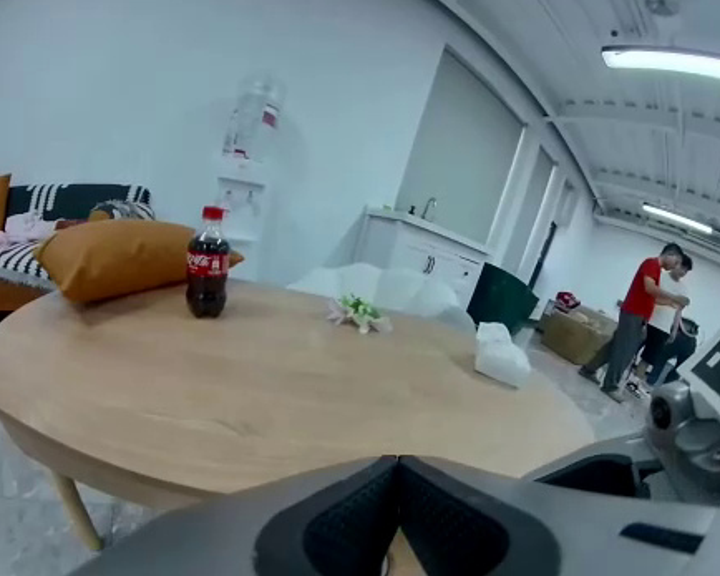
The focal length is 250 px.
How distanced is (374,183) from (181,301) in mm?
1704

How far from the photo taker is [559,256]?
11.776 feet

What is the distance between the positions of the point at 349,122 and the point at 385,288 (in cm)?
119.8

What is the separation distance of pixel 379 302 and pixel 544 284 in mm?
3817

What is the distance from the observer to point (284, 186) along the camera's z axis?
62.90 inches

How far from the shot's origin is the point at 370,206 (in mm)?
1896

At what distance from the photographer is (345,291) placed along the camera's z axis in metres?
1.27

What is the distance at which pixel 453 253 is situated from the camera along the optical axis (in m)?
1.78

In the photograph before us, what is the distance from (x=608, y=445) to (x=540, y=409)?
0.906ft

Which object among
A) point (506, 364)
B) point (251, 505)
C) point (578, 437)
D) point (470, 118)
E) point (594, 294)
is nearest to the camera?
point (251, 505)

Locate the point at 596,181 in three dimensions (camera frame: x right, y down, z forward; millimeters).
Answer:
(3626, -1902, 2953)

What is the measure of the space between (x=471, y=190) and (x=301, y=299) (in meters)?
2.47

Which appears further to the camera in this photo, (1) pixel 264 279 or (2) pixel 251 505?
(1) pixel 264 279

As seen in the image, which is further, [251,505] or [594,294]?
[594,294]

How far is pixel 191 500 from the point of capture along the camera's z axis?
12.6 centimetres

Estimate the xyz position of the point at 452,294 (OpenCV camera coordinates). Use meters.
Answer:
(0.452, 0.024, 1.192)

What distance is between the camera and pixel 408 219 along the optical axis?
1.51m

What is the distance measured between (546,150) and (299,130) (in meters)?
3.14

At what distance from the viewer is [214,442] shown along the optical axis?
165 millimetres

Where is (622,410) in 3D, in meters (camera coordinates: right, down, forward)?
(2.422, 1.030, 1.394)

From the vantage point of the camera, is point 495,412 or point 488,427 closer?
point 488,427

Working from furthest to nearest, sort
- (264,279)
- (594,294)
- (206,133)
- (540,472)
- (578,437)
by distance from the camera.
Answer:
(594,294), (264,279), (206,133), (578,437), (540,472)

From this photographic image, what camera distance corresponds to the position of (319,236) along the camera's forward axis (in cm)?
179.8
